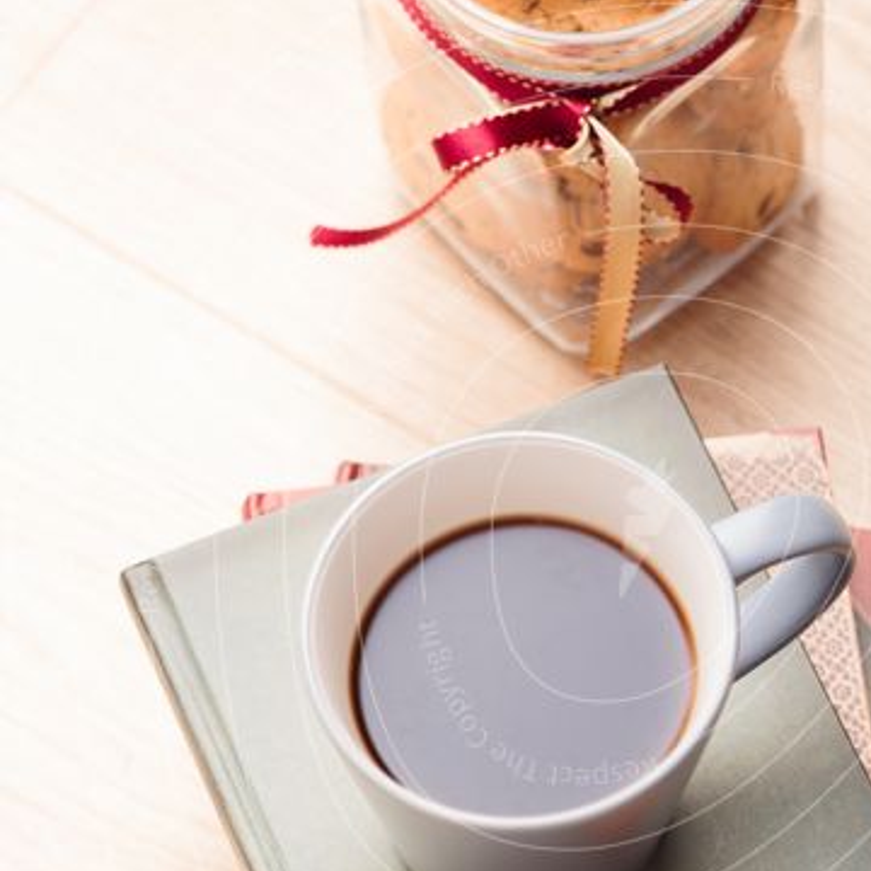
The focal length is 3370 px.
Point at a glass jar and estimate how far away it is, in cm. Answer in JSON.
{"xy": [666, 131], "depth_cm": 87.6}
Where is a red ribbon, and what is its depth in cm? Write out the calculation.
Position in the image: (528, 119)
Edges: (310, 231), (741, 32)
Size in the image = √((741 - 310)² + (231 - 32)²) = 475 px
Actual size ≈ 12.1 cm
Distance from the camera = focal length · actual size / size in the image = 3370 · 12.1 / 475 = 85.8 cm
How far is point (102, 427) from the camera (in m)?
0.919
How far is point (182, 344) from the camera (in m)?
0.928
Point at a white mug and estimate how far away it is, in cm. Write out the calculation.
Position in the image: (635, 523)
Edges: (388, 828), (785, 494)
Size in the image = √((785 - 388)² + (828 - 494)²) = 519 px
Actual size ≈ 11.8 cm
Distance from the camera = focal length · actual size / size in the image = 3370 · 11.8 / 519 = 76.6 cm
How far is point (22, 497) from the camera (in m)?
0.911
